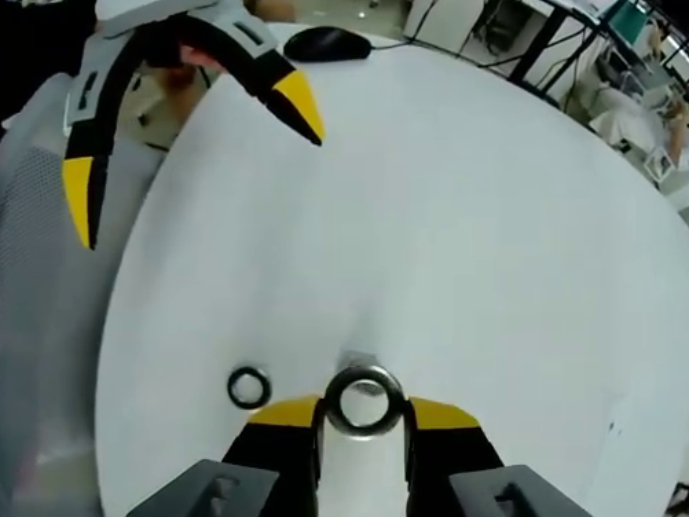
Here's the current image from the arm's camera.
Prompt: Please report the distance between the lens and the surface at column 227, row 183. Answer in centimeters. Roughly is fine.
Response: 25 cm

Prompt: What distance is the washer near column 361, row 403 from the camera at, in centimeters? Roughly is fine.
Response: 20 cm

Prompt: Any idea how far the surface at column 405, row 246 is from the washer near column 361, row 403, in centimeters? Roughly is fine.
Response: 13 cm

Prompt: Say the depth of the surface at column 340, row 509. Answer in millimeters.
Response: 174 mm

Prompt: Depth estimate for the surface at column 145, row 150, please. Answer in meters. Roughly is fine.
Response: 0.23 m

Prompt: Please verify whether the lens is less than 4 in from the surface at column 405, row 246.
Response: no

